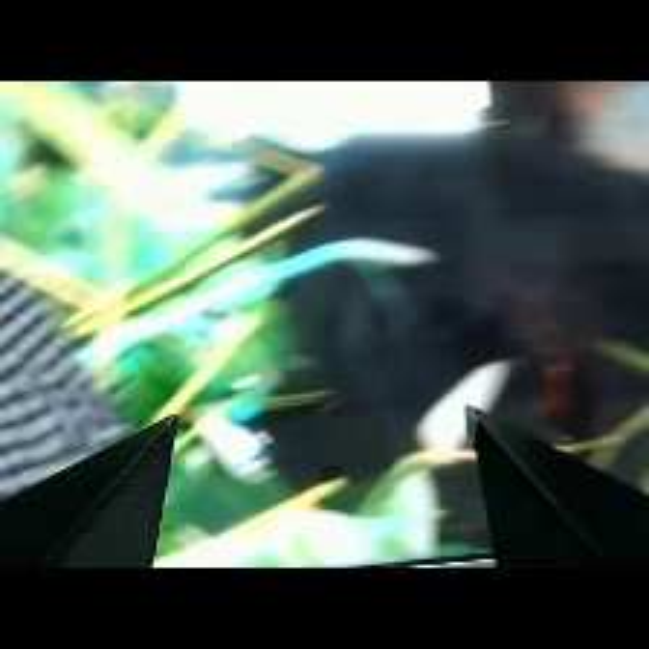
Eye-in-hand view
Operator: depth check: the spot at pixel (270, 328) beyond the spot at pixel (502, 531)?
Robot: yes
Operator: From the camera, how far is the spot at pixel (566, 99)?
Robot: approximately 46.3 centimetres
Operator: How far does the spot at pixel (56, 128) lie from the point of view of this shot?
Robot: approximately 39.4 centimetres
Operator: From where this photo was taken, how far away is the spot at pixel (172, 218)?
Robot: approximately 40.9 centimetres
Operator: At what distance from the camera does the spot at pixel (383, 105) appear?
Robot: approximately 44.1 centimetres
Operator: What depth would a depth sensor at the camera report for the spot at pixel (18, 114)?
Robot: approximately 38.9 centimetres
